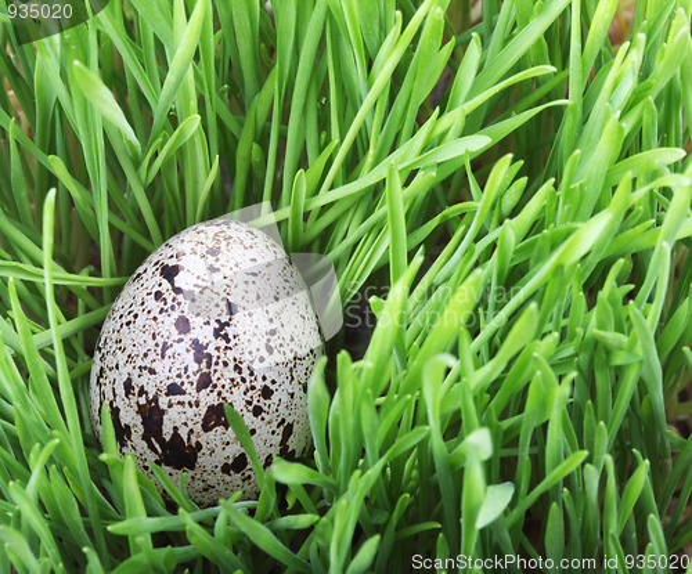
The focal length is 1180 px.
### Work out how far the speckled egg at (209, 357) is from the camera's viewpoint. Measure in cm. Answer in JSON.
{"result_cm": 13.0}

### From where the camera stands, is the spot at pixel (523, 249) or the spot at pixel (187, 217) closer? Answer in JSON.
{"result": "spot at pixel (523, 249)"}

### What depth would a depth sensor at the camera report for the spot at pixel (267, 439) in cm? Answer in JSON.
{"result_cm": 13.2}

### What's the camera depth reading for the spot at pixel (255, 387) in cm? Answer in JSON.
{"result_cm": 13.0}

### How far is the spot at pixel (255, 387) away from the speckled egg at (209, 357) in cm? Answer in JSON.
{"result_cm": 0.6}

